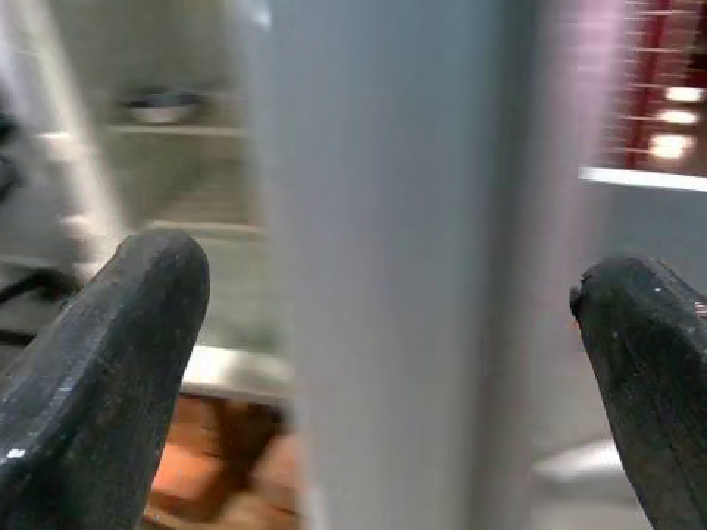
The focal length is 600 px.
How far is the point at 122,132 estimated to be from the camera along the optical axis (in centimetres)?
87.4

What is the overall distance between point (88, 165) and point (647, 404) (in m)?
0.868

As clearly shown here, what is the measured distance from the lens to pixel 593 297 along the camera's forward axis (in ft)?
0.311

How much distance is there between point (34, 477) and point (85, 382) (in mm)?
10

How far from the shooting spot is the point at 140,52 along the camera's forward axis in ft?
2.921

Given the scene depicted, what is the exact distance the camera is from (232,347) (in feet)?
3.182

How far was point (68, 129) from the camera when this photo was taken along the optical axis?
2.591ft

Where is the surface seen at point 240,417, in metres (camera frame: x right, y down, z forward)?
(-0.195, 0.263, 1.026)

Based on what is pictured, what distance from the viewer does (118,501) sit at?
69mm

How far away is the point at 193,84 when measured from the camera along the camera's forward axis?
841 mm

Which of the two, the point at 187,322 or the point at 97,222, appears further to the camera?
the point at 97,222

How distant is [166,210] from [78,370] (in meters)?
0.892

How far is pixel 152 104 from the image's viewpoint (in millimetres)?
816

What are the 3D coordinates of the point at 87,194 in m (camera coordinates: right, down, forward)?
(-0.377, -0.100, 0.830)

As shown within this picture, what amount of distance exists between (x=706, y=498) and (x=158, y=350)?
6.9cm

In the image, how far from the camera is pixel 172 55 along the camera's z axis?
95.1 centimetres

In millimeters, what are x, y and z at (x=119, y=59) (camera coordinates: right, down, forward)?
(-343, -303, 855)

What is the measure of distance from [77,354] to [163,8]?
0.991 meters

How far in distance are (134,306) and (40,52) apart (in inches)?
31.48
